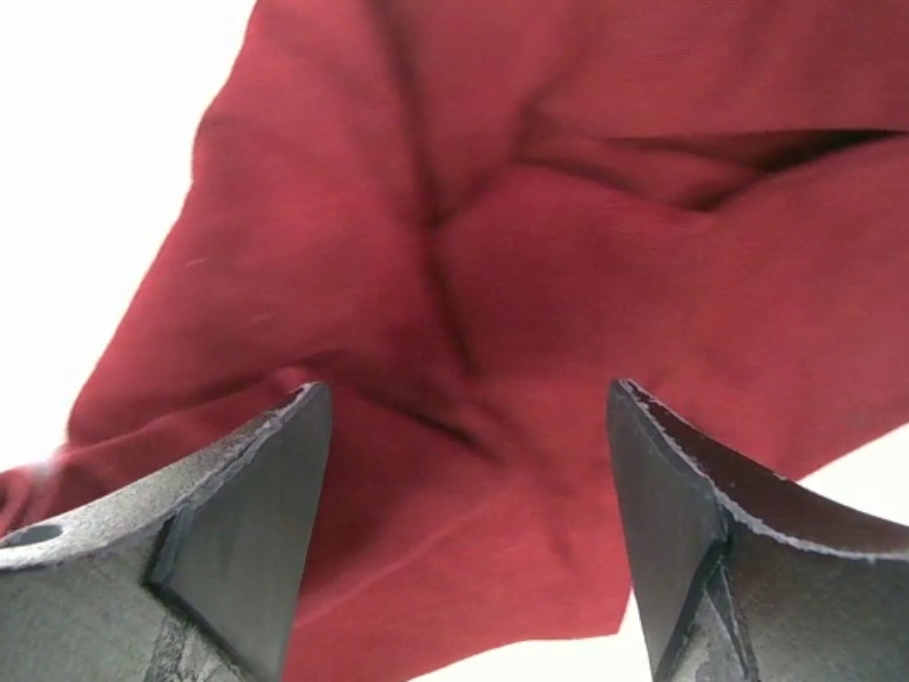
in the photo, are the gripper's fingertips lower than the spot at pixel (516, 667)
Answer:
no
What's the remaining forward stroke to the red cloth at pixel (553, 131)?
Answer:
around 6.8cm
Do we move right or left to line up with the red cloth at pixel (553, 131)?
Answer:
right
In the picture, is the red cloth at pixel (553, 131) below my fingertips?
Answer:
no
